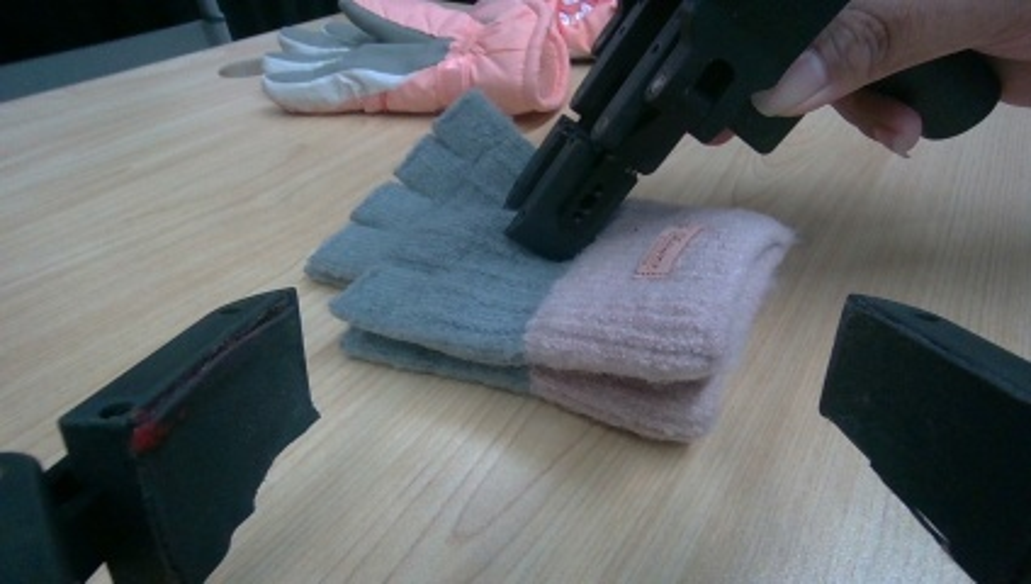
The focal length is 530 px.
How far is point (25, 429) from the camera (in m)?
0.156
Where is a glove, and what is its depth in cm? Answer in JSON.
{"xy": [419, 52], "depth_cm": 32.0}
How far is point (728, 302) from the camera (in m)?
0.127
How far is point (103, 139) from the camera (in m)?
0.322
